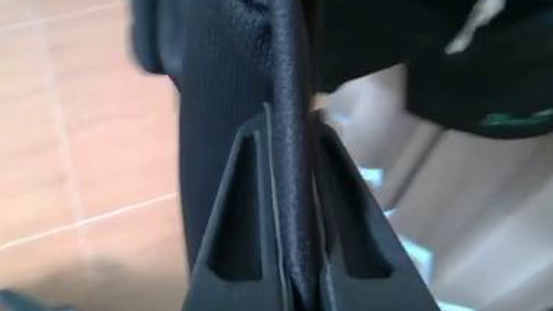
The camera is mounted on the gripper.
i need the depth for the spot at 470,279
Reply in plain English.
That's 1063 mm.

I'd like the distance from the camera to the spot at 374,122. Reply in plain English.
The depth is 1121 mm.

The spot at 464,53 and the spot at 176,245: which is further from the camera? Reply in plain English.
The more distant is the spot at 176,245.

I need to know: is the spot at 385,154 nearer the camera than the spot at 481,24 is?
no

